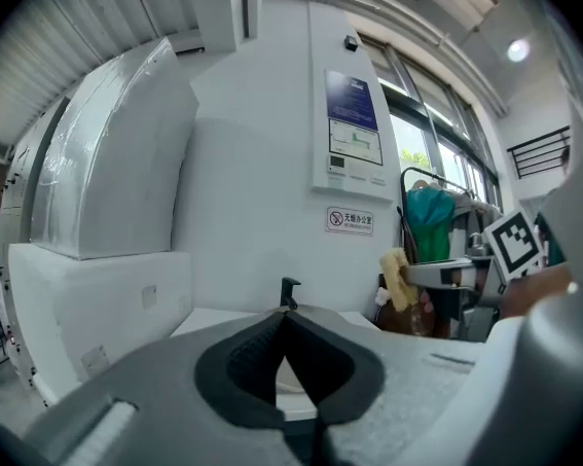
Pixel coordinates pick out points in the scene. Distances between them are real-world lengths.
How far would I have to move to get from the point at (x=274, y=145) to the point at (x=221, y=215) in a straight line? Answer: The distance is about 39.7cm.
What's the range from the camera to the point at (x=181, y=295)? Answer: About 46.5cm.
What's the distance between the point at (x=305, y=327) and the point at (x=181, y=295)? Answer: Estimated: 58.5cm.
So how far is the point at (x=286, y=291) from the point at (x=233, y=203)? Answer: Roughly 41.1cm in a straight line.
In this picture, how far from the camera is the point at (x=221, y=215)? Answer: Somewhere near 60.6cm.
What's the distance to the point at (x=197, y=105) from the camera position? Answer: It's about 53.7cm away.
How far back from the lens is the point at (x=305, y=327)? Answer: Its depth is about 8.2cm.
